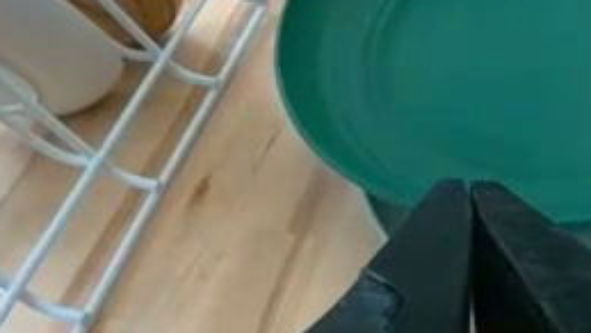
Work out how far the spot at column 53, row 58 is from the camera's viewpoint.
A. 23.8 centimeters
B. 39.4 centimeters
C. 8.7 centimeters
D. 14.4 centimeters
B.
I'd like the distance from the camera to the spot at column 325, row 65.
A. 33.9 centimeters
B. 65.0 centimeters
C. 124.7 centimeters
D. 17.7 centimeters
A.
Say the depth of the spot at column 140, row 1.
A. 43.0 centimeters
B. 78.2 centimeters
A.
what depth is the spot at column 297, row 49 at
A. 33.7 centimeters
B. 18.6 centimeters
A.
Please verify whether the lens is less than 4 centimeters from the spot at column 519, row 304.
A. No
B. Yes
A.
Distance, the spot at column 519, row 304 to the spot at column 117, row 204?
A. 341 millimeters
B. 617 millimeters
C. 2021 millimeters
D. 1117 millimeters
A.
